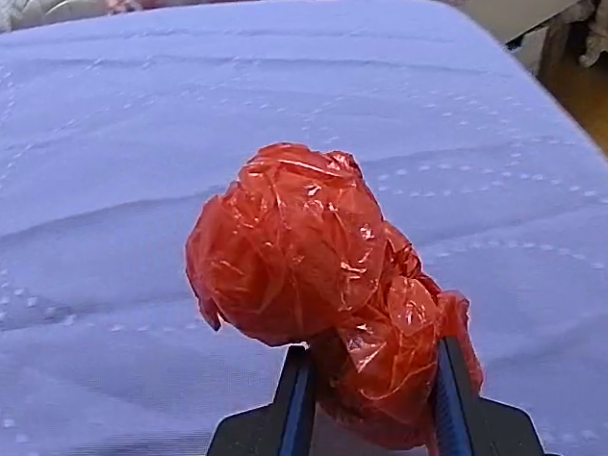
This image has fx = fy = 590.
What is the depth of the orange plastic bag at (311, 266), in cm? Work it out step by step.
Real size: about 5.1 cm
Endpoints: (225, 192), (434, 373)
Size in pixels = sqrt((434 - 225)^2 + (373 - 192)^2) = 276 px
Depth = focal length * real size / size in pixels = 590 * 5.1 / 276 = 10.9 cm
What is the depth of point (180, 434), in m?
0.156
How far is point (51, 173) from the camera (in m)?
0.236
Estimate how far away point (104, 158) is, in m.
0.247
